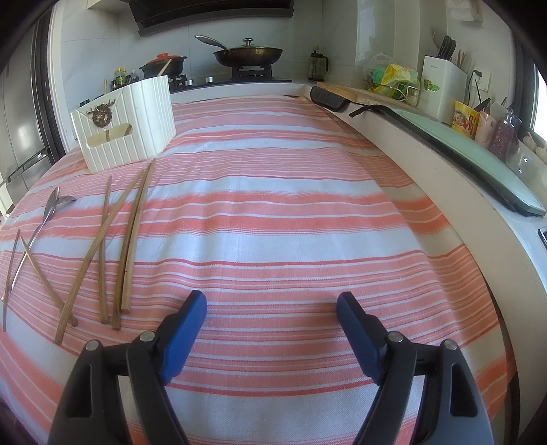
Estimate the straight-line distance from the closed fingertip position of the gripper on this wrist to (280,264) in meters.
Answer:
0.02

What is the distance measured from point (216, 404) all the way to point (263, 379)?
0.03 m

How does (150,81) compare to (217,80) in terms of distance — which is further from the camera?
(217,80)

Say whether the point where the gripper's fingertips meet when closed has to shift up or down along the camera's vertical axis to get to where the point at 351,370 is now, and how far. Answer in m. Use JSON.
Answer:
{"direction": "down", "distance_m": 0.033}

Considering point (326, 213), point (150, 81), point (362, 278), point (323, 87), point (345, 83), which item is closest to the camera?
point (362, 278)

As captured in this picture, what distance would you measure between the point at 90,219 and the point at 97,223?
0.78 inches

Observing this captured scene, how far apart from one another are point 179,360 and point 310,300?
0.259ft

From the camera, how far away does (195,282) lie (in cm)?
12.6

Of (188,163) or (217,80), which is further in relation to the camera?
(217,80)

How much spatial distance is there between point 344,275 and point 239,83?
76.1cm

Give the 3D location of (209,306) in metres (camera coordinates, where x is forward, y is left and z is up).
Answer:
(0.115, 0.035, -0.041)

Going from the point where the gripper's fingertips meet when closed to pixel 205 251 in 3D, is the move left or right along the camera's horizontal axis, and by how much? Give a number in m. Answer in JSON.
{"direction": "left", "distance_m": 0.047}

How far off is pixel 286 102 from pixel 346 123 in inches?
9.70

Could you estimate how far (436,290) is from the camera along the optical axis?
11.3 centimetres

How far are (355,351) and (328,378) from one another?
23 mm

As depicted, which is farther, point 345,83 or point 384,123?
point 345,83

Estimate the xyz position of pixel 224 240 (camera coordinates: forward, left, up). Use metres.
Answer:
(0.151, 0.034, -0.003)

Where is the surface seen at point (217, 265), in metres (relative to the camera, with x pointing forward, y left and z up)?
(0.136, 0.035, -0.019)

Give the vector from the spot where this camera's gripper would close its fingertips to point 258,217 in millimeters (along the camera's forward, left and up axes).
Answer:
(40, 10, 52)

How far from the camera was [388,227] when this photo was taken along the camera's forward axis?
0.524ft

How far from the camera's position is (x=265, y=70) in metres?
0.72

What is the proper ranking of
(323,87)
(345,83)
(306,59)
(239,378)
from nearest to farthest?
(239,378)
(323,87)
(345,83)
(306,59)

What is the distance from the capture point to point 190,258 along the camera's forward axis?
0.14 meters

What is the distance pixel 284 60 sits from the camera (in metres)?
0.92

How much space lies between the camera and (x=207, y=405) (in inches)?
2.91

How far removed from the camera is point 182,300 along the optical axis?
0.381 feet

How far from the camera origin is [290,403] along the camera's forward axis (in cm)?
7.7
